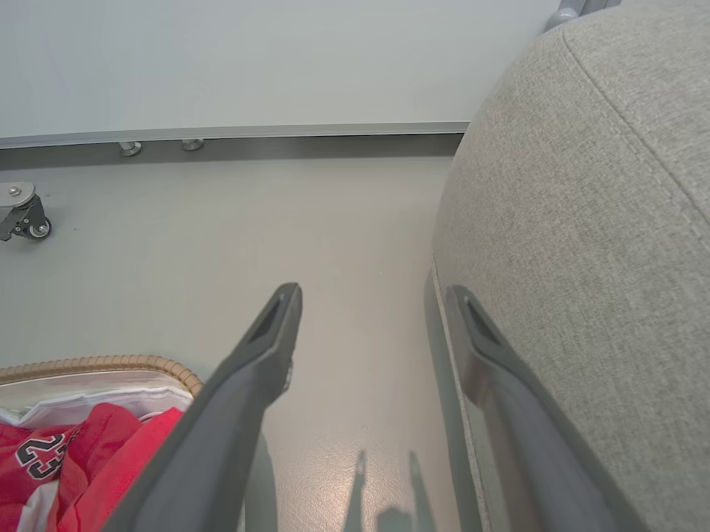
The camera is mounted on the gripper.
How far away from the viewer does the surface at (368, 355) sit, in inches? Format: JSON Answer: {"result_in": 17.0}
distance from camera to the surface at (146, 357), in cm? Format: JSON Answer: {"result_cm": 28.3}
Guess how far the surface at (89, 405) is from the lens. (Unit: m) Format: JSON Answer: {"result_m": 0.305}
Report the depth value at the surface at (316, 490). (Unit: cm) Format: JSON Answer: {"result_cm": 35.7}
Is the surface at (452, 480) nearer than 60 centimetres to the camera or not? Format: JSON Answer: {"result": true}
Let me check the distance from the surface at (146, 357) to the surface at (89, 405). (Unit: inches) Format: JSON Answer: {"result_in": 3.3}
